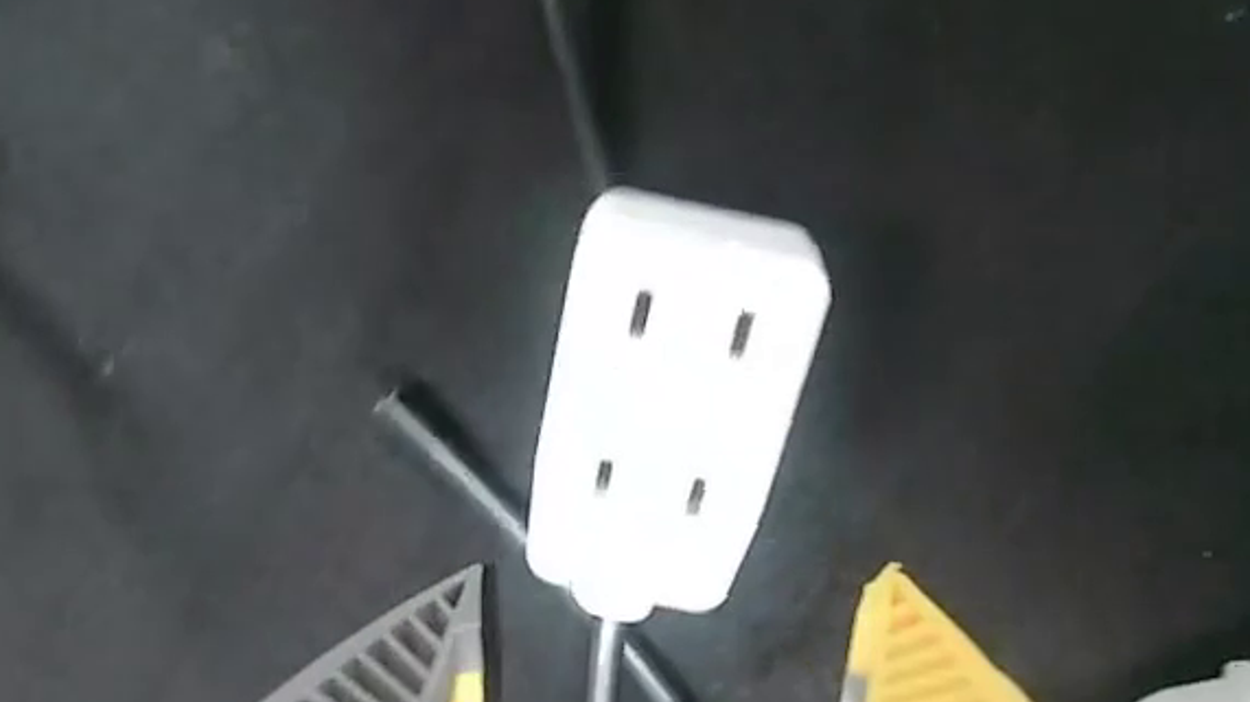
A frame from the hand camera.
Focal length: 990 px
Could you tell me whether the white outlet block near <668, 399> would fit into a gap 40 millimeters wide?
Answer:
Yes.
Camera distance of the white outlet block near <668, 399>?
Answer:
I'd say 120 millimeters.
wondering how long the white outlet block near <668, 399> is
Answer:
56 millimeters.
